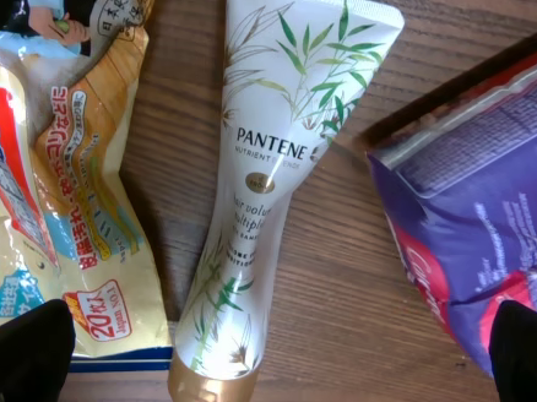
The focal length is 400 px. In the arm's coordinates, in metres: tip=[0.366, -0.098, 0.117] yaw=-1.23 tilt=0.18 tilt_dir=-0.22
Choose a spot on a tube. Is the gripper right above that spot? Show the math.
Tube: pixel (313, 34)
Where the gripper would land: (256, 212)
Offset right in the image ≈ 0.024 m
Offset up in the image ≈ 0.069 m
Image right, in the arm's axes = (cos(yaw), sin(yaw)) = (cos(-1.23), sin(-1.23)) = (0.334, -0.942)
Image up, in the arm's axes = (-sin(yaw), cos(yaw)) = (0.942, 0.334)
Move = offset right × image right + offset up × image up = 0.024 × (0.334, -0.942) + 0.069 × (0.942, 0.334) = (0.073, 0.000) m
Target = tip + move = (0.366, -0.098) + (0.073, 0.000) = (0.439, -0.098) m
Length of the move = √(0.073² + 0.000²) = 0.073 m
Lined up (within 0.02 m)? 0.073 ≥ 0.02, so no
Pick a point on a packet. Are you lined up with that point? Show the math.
Packet: pixel (16, 38)
Where the gripper would land: (256, 212)
Offset right in the image ≈ -0.082 m
Offset up in the image ≈ 0.066 m
Image right, in the arm's axes = (cos(yaw), sin(yaw)) = (cos(-1.23), sin(-1.23)) = (0.334, -0.942)
Image up, in the arm's axes = (-sin(yaw), cos(yaw)) = (0.942, 0.334)
Move = offset right × image right + offset up × image up = -0.082 × (0.334, -0.942) + 0.066 × (0.942, 0.334) = (0.035, 0.099) m
Target = tip + move = (0.366, -0.098) + (0.035, 0.099) = (0.401, 0.001) m
Length of the move = √(0.035² + 0.099²) = 0.105 m
Lined up (within 0.02 m)? 0.105 ≥ 0.02, so no
